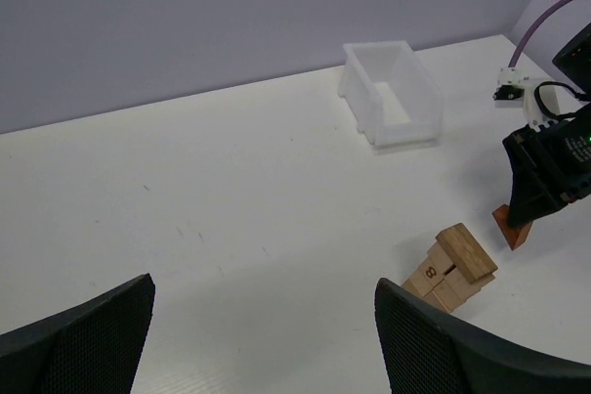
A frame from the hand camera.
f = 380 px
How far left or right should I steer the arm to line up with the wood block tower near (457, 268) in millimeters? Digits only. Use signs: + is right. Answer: +190
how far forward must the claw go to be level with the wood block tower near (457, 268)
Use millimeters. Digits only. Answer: 146
